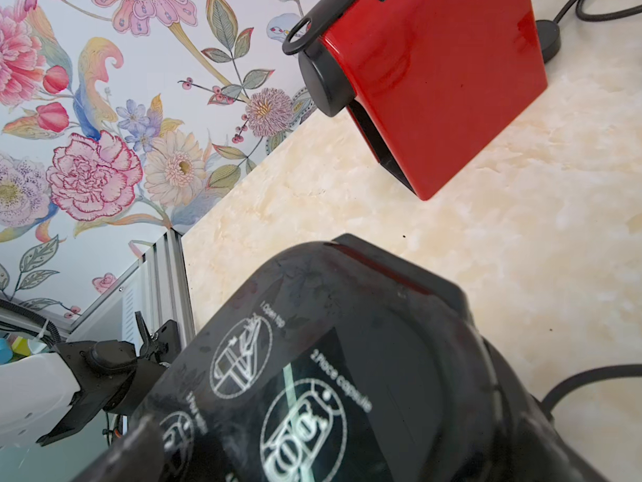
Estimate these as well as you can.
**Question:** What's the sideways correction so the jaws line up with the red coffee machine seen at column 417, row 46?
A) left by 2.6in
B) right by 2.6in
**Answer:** B

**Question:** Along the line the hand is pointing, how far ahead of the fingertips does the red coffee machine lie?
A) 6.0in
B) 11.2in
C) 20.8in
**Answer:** B

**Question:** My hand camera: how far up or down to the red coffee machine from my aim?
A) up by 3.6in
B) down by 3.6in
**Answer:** A

